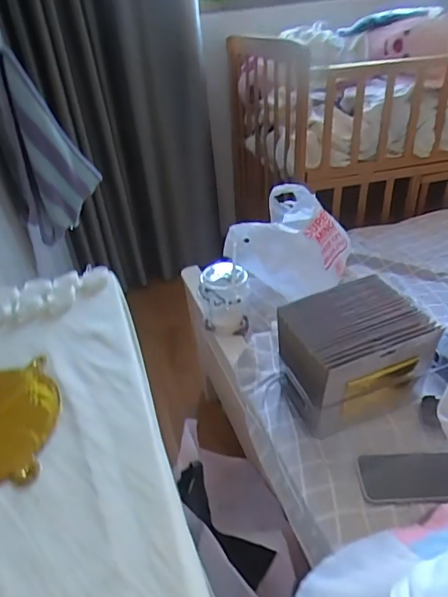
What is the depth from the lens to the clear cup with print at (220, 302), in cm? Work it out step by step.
Edges: (224, 260), (224, 335)
True size across the line of sight ≈ 15.3 cm
Size in pixels = 335 - 260 = 75 px
Focal length ≈ 450 px
Depth = focal length * true size / size in pixels = 450 * 15.3 / 75 = 91.8 cm
